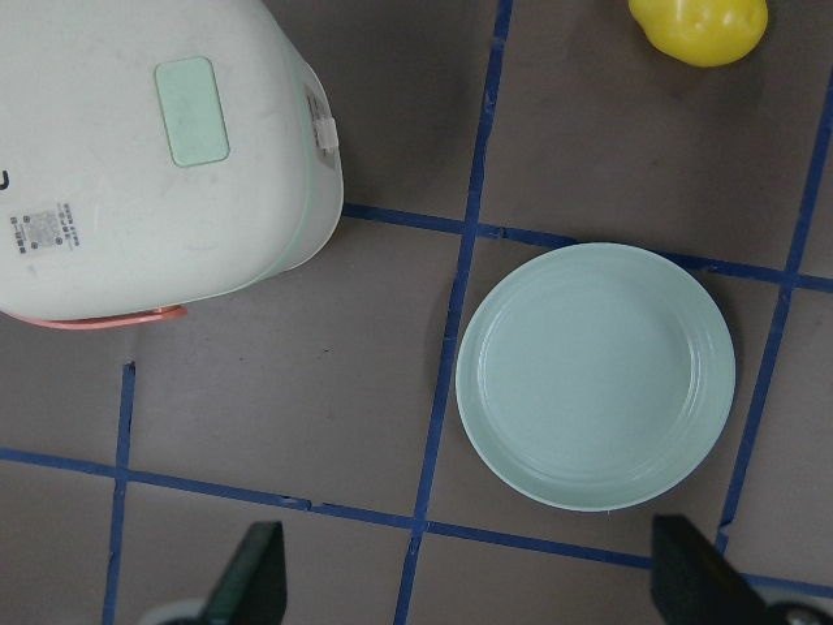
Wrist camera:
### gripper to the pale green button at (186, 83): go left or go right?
left

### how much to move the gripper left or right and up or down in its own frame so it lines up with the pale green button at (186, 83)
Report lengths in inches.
left 4 and up 6

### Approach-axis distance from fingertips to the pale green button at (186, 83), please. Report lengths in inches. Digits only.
5

